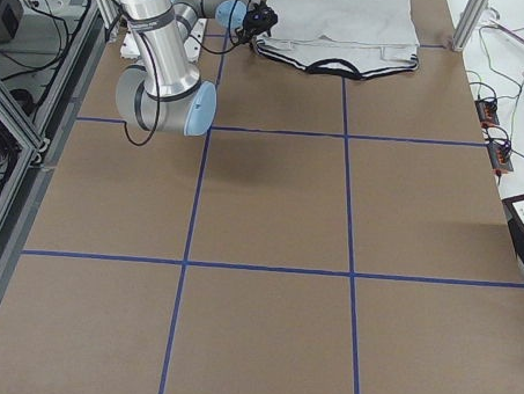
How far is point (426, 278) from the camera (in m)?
1.003
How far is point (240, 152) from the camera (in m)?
1.203
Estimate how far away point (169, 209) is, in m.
1.104
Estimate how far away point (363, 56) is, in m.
1.423
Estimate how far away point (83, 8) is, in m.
2.667
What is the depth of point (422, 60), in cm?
141.2
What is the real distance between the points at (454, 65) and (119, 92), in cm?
105.8
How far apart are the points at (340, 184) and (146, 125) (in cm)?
53.4
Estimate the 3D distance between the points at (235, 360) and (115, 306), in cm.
29.7
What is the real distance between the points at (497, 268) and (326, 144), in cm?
52.2
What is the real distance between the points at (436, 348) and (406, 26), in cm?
102.6
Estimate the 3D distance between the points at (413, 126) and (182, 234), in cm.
72.8
